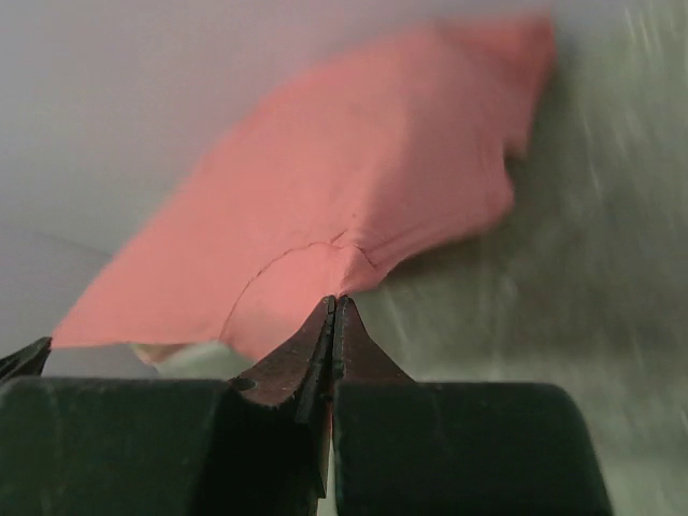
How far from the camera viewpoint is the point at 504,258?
47.2cm

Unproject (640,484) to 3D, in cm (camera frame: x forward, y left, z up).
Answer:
(33.2, -22.8, -18.1)

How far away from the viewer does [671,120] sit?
411 mm

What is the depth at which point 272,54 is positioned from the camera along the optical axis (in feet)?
1.653

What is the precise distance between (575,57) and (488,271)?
0.924 ft

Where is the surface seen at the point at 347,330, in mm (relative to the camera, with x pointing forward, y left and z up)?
(110, 1, -19)

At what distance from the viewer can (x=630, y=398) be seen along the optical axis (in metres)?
0.355

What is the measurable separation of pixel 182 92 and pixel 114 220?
373mm

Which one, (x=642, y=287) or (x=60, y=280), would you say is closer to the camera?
(x=642, y=287)

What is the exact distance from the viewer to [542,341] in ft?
1.365

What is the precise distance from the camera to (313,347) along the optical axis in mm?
98

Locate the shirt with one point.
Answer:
(355, 192)

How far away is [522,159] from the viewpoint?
1.641 ft

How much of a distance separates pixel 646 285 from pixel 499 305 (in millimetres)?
136

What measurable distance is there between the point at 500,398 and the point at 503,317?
446mm

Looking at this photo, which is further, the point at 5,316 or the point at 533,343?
the point at 5,316

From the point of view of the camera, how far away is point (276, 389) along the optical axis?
7.3 cm

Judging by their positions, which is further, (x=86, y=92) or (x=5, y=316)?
(x=5, y=316)
